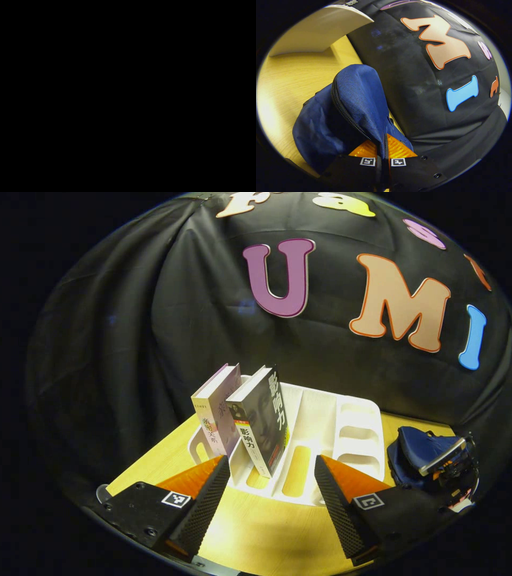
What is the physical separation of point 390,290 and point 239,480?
653 millimetres

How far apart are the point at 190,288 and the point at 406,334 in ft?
2.365

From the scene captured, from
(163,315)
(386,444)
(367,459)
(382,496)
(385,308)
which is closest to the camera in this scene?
(382,496)

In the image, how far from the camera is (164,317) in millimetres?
516

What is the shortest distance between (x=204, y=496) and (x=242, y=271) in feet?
1.996

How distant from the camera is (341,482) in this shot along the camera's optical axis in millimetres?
85

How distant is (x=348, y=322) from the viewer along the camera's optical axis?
15.79 inches

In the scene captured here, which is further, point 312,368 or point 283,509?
point 312,368

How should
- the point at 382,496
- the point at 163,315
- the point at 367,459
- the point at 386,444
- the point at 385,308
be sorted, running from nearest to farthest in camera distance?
the point at 382,496, the point at 367,459, the point at 385,308, the point at 386,444, the point at 163,315

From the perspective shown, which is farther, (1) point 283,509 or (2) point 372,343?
(2) point 372,343

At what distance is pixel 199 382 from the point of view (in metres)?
0.707

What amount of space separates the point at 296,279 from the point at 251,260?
0.625ft

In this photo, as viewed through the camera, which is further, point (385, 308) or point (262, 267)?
point (262, 267)

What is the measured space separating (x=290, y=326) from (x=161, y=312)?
18.32 inches

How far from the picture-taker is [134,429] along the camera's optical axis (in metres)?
0.584

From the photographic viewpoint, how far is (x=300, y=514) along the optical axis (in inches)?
9.35

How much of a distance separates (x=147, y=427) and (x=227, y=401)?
24.93 inches

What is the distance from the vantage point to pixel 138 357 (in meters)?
0.517

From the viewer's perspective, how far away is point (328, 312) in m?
0.411

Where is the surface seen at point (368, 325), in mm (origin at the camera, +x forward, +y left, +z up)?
(376, -307, 190)

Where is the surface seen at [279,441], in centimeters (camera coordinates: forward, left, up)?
(35.1, -4.8, -14.4)

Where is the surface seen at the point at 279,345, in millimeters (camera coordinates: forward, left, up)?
(563, -77, 148)

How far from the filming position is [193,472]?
0.107 meters
